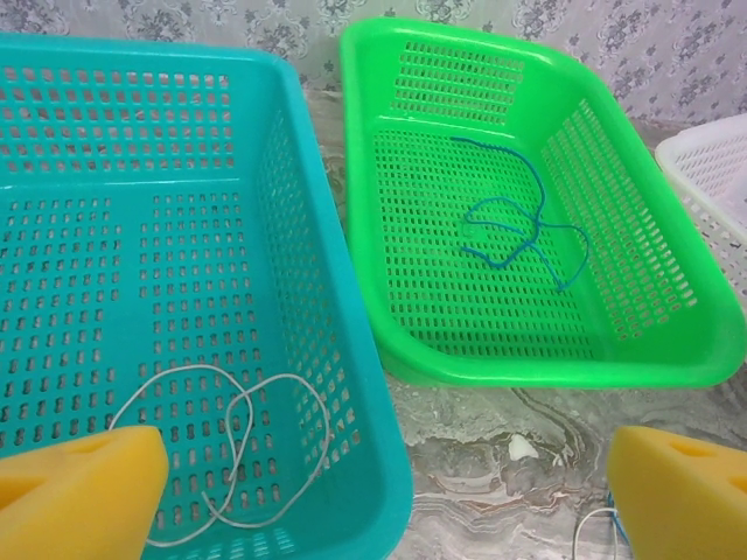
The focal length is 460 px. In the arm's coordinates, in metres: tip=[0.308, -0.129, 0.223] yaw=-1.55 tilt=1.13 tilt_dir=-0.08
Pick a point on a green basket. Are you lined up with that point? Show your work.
Green basket: pixel (649, 317)
Spot straight below the gripper: (324, 542)
Error right in the image ≈ 0.240 m
Error up in the image ≈ 0.165 m
Image right, in the arm's axes = (cos(yaw), sin(yaw)) = (cos(-1.55), sin(-1.55)) = (0.021, -1.000)
Image up, in the arm's axes = (-sin(yaw), cos(yaw)) = (1.000, 0.021)
Move = error right · image right + error up · image up = 0.240 · (0.021, -1.000) + 0.165 · (1.000, 0.021) = (0.170, -0.237) m
Target = tip + move = (0.308, -0.129) + (0.170, -0.237) = (0.478, -0.366) m
Length of the move = √(0.170² + (-0.237)²) = 0.292 m
Lined up (within 0.02 m)? 0.292 ≥ 0.02, so no
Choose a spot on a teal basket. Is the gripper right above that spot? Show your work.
Teal basket: pixel (172, 233)
Spot straight below the gripper: (324, 542)
Error right in the image ≈ -0.128 m
Error up in the image ≈ 0.219 m
Image right, in the arm's axes = (cos(yaw), sin(yaw)) = (cos(-1.55), sin(-1.55)) = (0.021, -1.000)
Image up, in the arm's axes = (-sin(yaw), cos(yaw)) = (1.000, 0.021)
Move = error right · image right + error up · image up = -0.128 · (0.021, -1.000) + 0.219 · (1.000, 0.021) = (0.216, 0.133) m
Target = tip + move = (0.308, -0.129) + (0.216, 0.133) = (0.524, 0.004) m
Length of the move = √(0.216² + 0.133²) = 0.254 m
Lined up (within 0.02 m)? 0.254 ≥ 0.02, so no
